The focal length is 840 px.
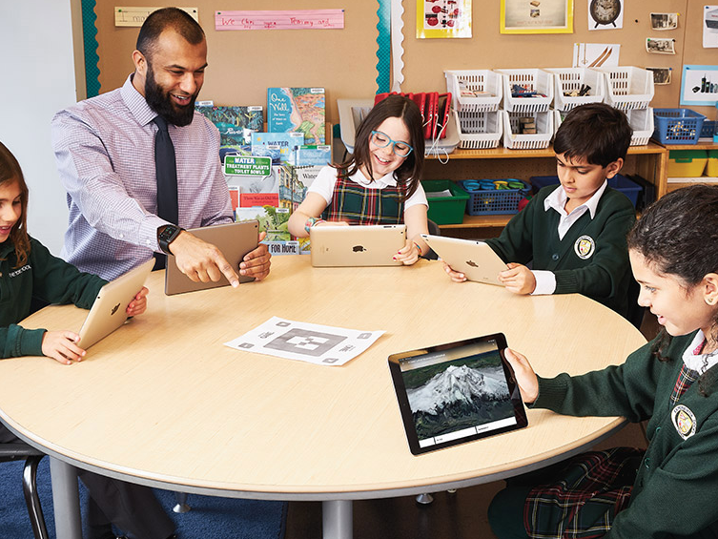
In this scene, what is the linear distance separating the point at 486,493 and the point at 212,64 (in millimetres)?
2420

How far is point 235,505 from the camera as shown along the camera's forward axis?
2.43m

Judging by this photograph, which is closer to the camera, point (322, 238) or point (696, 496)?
point (696, 496)

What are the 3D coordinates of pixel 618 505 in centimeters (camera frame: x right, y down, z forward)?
(48, 44, 159)

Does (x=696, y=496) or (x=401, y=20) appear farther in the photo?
(x=401, y=20)

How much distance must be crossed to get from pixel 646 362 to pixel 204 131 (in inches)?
61.4

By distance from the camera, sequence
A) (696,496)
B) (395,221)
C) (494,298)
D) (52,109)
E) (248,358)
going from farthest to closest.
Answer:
(52,109)
(395,221)
(494,298)
(248,358)
(696,496)

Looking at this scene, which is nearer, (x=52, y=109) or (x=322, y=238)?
(x=322, y=238)

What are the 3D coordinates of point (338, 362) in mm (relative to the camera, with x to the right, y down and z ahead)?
(-42, 187, 1689)

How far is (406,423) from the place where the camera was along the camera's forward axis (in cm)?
135

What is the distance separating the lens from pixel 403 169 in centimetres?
273

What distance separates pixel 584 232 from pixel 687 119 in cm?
192

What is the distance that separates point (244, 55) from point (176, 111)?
1.67 m

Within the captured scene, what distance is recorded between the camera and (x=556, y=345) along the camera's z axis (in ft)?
5.91

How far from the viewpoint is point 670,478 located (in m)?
1.34

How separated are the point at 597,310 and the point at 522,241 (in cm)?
55

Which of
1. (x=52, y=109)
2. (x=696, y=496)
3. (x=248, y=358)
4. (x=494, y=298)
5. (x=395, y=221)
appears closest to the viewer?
(x=696, y=496)

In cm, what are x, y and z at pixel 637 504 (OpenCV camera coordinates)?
(45, 38, 138)

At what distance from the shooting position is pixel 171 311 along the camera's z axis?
6.61ft

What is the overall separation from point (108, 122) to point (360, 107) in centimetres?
163

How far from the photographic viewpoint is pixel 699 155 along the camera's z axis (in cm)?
412

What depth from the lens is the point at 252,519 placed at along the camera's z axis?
92.7 inches

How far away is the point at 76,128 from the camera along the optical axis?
2.29m
